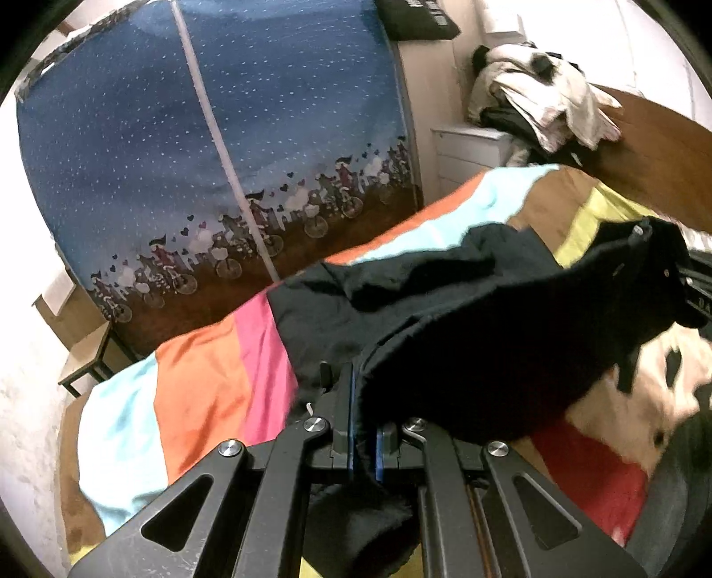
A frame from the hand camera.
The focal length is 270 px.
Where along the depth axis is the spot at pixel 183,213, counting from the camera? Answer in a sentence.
The spot at pixel 183,213 sits 73.7 centimeters from the camera.
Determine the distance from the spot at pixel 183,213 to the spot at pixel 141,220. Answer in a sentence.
The Euclidean distance from the spot at pixel 183,213 to the spot at pixel 141,220 measures 16.1 centimeters.
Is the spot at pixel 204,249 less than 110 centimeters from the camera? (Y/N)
Y
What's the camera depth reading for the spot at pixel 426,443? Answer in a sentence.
The scene depth at the spot at pixel 426,443 is 6.8 centimeters.
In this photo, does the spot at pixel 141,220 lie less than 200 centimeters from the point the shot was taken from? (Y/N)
Y
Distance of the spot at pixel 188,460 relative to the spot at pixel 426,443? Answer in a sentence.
The 3D distance between the spot at pixel 426,443 and the spot at pixel 188,460 comes to 42.6 centimeters.
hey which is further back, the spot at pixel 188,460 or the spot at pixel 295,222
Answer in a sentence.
When the spot at pixel 188,460 and the spot at pixel 295,222 are compared by camera distance, the farther is the spot at pixel 295,222.
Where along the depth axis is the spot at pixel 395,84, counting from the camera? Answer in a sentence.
In this image, the depth of the spot at pixel 395,84 is roughly 90.2 centimeters.
